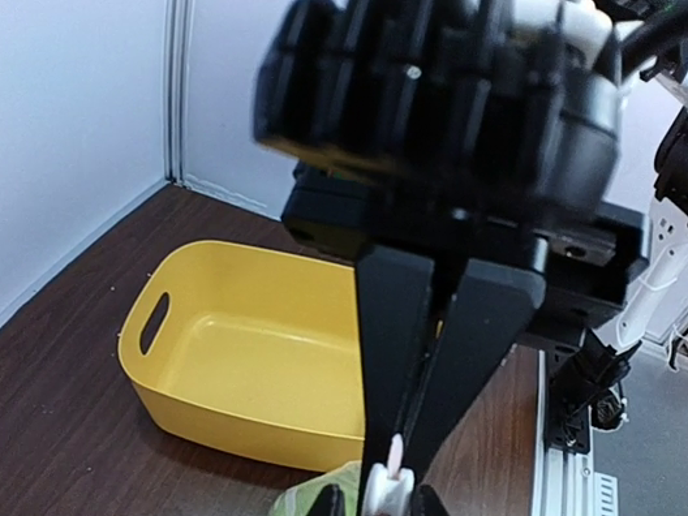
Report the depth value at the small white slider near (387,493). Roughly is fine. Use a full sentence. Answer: From where the picture was taken, the small white slider near (387,493) is about 95 millimeters away.
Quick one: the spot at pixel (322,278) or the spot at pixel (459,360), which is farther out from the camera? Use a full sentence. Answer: Of the spot at pixel (459,360) and the spot at pixel (322,278), the more distant from the viewpoint is the spot at pixel (322,278).
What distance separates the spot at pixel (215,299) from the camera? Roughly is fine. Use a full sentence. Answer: The z-distance from the camera to the spot at pixel (215,299) is 532 millimeters.
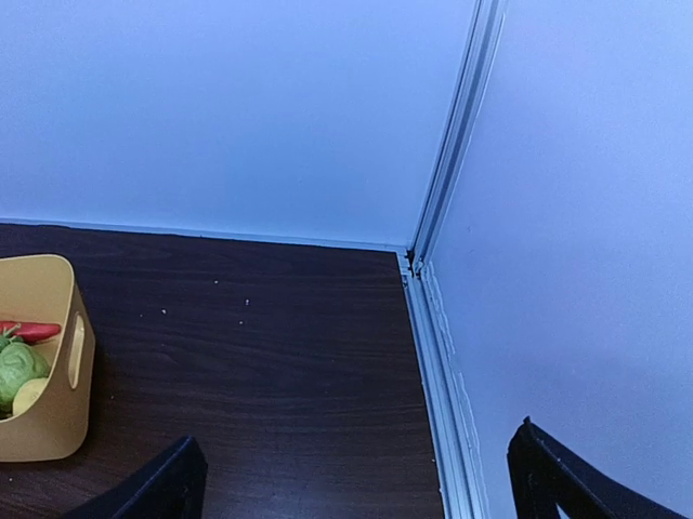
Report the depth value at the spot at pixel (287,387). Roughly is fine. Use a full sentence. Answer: From where the picture was taken, the spot at pixel (287,387) is about 384 millimeters away.
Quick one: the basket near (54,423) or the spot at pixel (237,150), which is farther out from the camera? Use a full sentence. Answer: Of the spot at pixel (237,150) and the basket near (54,423), the more distant from the viewpoint is the spot at pixel (237,150).
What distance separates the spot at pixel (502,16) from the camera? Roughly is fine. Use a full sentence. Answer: The z-distance from the camera to the spot at pixel (502,16) is 365 millimeters.
